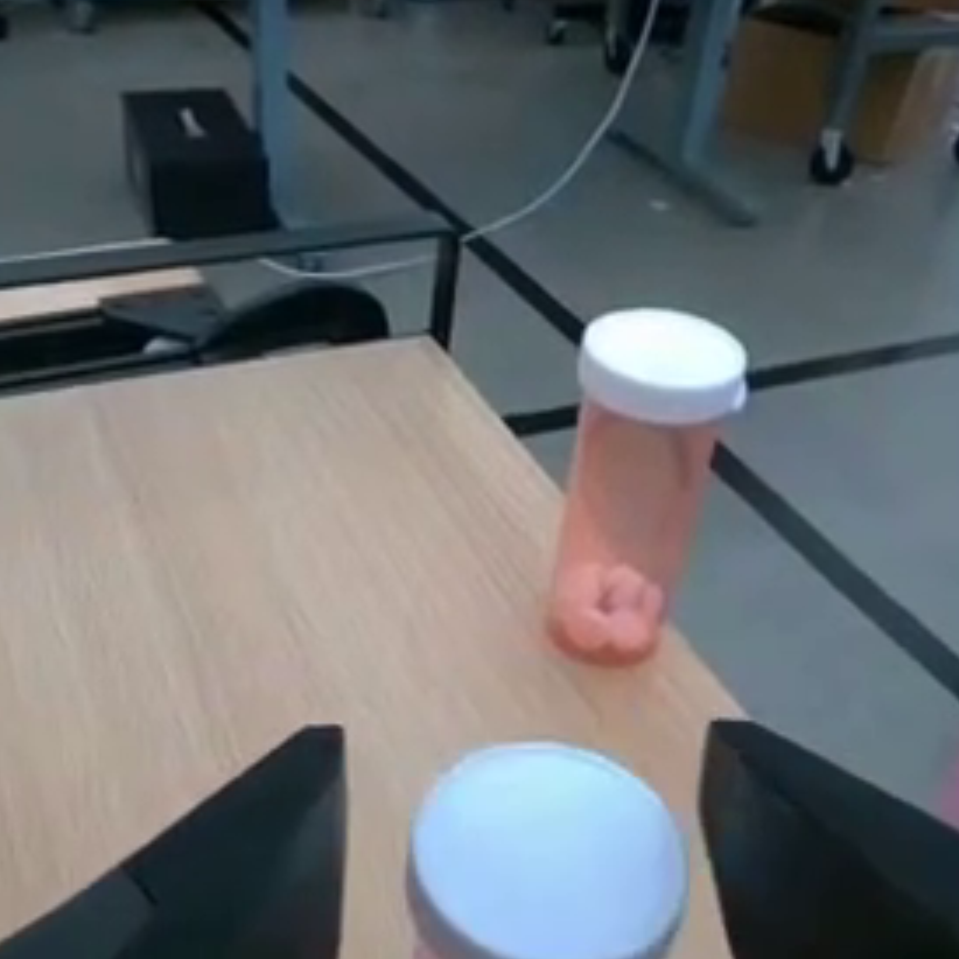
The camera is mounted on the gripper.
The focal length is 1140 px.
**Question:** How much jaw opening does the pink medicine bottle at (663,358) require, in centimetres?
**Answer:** 2.3cm.

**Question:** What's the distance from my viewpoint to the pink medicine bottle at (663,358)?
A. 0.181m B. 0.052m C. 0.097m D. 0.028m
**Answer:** A

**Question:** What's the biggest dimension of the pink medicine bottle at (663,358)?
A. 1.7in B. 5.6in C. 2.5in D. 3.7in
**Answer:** C

